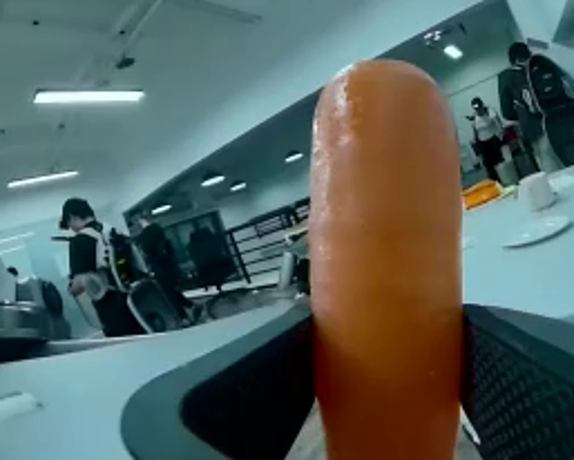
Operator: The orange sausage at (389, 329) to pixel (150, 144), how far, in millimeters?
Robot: 5973mm
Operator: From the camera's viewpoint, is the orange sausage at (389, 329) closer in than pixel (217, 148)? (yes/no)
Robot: yes
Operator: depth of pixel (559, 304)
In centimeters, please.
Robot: Close to 38.5cm.
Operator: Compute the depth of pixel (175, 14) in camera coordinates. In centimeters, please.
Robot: It's roughly 315.1cm from the lens.
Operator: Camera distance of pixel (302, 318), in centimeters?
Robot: Roughly 9.9cm from the viewpoint.
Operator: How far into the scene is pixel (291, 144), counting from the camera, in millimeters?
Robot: The depth is 4920mm.
